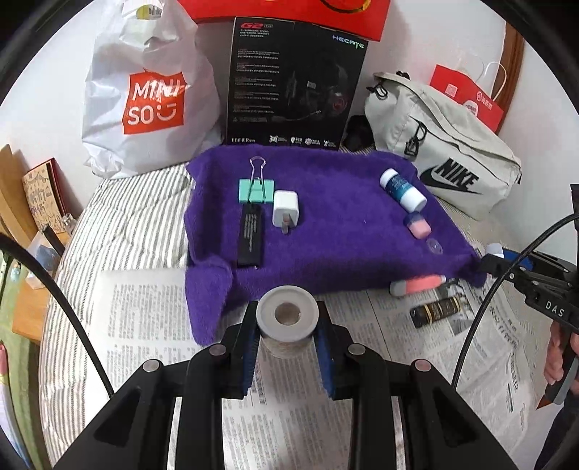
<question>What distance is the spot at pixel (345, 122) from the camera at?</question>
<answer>around 0.341 m</answer>
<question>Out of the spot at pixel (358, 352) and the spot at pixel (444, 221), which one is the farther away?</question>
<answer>the spot at pixel (444, 221)</answer>
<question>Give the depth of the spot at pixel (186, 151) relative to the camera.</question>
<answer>around 0.288 m</answer>
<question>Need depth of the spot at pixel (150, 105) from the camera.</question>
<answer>around 0.190 m</answer>
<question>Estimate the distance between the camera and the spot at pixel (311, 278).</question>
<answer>around 0.173 m</answer>
